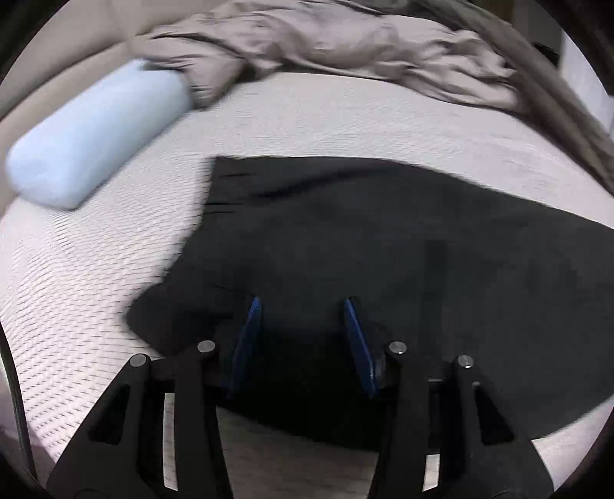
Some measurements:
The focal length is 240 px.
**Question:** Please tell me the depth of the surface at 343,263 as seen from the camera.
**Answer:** About 15.9cm from the camera.

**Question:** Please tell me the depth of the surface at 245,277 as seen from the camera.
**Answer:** About 15.4cm from the camera.

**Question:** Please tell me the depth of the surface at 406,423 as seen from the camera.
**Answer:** About 4.7cm from the camera.

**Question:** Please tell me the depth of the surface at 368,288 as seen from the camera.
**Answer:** About 14.9cm from the camera.

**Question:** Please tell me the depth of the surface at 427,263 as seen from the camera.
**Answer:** About 15.8cm from the camera.

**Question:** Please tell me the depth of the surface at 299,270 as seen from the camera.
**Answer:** About 15.6cm from the camera.

